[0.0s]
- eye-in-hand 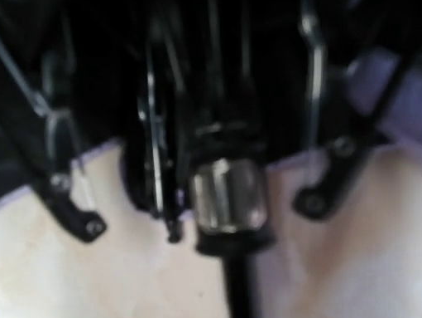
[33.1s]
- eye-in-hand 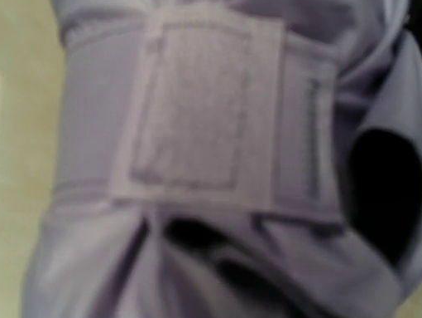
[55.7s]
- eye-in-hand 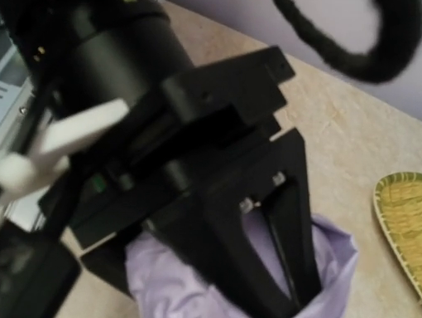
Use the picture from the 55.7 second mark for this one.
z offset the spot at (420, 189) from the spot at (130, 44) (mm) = 420
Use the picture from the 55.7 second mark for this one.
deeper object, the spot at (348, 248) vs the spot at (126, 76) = spot at (348, 248)
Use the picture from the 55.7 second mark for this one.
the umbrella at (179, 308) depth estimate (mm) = 118
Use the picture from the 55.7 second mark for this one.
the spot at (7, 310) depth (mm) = 83
